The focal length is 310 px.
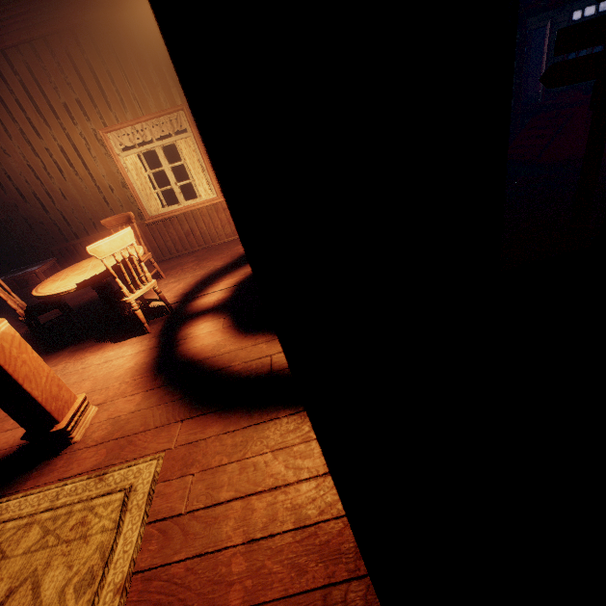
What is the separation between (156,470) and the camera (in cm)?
211

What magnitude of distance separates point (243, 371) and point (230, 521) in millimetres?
1236

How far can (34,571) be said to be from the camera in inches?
68.9

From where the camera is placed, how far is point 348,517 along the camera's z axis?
2.31 feet

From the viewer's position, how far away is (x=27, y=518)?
80.5 inches

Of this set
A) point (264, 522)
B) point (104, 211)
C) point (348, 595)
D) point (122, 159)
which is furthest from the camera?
point (104, 211)

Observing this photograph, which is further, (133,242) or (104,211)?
(104,211)

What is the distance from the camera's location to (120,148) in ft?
18.1

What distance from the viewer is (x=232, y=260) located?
5.39 metres

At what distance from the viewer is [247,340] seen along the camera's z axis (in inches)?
126

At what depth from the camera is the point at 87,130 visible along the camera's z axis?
5.32 metres

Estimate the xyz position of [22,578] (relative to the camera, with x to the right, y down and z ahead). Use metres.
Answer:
(-1.58, 1.55, 1.74)

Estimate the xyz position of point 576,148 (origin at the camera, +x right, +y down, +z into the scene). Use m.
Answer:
(7.77, -4.38, 8.77)

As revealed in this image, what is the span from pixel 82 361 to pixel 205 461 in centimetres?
260

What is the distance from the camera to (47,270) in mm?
5997

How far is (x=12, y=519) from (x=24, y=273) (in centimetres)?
516

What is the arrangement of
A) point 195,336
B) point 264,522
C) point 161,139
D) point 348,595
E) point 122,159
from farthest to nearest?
point 161,139 → point 122,159 → point 195,336 → point 264,522 → point 348,595

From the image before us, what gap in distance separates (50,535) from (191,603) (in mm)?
1130

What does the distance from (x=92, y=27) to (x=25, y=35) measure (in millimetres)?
954

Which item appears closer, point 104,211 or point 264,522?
point 264,522

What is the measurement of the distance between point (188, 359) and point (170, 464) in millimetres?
1190

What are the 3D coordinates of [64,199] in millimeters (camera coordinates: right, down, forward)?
(-4491, -1927, 5792)

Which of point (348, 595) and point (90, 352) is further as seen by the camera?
point (90, 352)
